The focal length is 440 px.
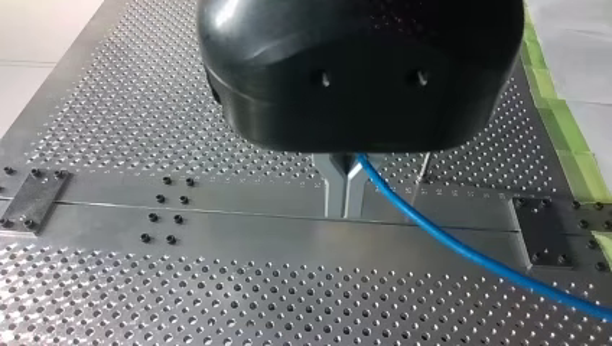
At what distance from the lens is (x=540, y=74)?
745mm

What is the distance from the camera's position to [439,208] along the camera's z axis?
1.830ft

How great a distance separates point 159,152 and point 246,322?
28.6 centimetres

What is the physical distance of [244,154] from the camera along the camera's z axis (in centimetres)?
61.2

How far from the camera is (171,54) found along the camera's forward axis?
30.15 inches

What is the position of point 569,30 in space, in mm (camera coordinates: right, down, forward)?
(500, -301, 849)

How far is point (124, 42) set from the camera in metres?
0.784

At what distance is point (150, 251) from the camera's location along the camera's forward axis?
0.508 metres

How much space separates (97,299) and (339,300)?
0.850 feet

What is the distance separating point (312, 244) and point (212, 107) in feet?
0.956

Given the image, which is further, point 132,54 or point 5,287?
point 132,54

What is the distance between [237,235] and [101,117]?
1.007ft

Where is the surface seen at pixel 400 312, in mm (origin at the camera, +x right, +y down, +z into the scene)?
(95, 133, 466)

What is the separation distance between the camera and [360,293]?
0.479 metres

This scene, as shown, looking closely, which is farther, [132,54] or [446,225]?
[132,54]

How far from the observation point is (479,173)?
59.7 cm

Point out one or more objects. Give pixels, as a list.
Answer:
- cable (446, 242)

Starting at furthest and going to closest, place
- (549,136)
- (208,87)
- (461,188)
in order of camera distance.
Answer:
(208,87), (549,136), (461,188)
